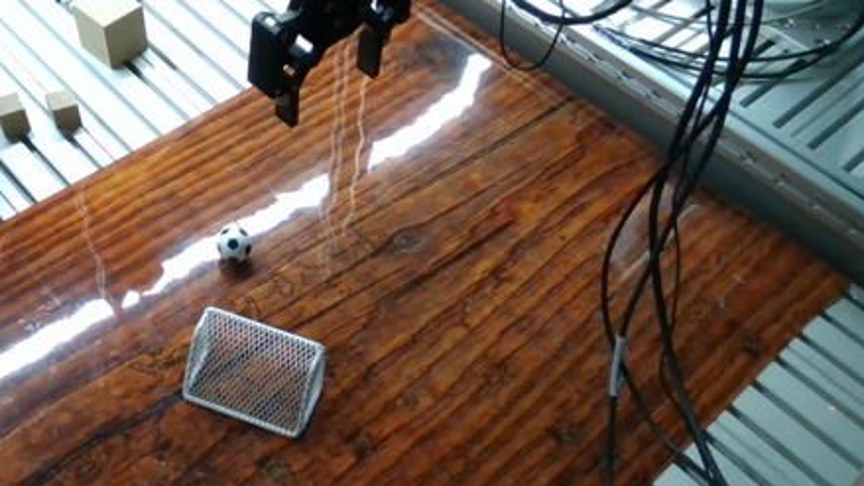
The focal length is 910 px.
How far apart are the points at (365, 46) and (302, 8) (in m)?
0.114
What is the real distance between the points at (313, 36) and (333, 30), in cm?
1.5
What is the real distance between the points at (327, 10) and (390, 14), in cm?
8.7
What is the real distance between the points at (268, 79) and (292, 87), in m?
0.027
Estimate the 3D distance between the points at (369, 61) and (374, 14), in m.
0.066
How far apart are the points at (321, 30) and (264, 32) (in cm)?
4.6
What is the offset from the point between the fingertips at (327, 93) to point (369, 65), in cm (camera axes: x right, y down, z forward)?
3.5, -2.5, 1.1
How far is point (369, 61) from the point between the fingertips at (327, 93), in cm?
4.5
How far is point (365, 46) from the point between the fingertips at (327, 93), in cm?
5.0
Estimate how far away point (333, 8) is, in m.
0.660
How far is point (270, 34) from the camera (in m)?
0.637
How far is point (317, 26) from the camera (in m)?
0.661
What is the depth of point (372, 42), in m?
0.734
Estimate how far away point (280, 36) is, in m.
0.637
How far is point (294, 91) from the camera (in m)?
0.691
